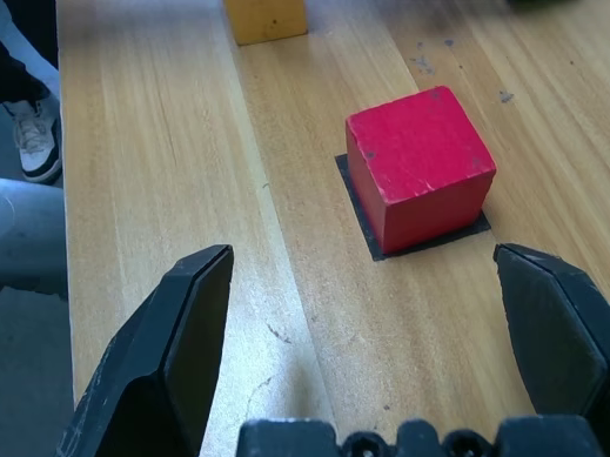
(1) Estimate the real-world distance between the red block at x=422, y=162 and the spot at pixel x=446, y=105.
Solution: 2.7 centimetres
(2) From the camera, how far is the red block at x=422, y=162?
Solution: 15.9 centimetres
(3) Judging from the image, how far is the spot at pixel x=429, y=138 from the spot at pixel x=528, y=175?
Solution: 5.9 centimetres
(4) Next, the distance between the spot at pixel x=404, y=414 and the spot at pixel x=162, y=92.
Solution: 18.8 centimetres
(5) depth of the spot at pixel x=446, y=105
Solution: 16.8 centimetres
